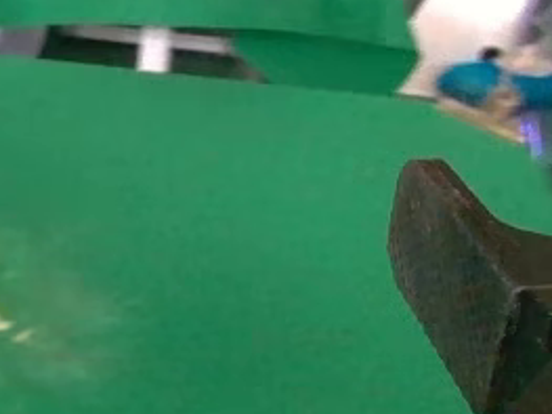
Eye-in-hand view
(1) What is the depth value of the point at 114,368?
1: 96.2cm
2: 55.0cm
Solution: 2
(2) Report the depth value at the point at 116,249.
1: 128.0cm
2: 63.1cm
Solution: 2
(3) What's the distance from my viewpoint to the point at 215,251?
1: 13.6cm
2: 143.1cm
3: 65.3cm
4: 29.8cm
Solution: 3
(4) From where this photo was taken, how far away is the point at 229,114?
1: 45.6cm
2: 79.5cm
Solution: 2
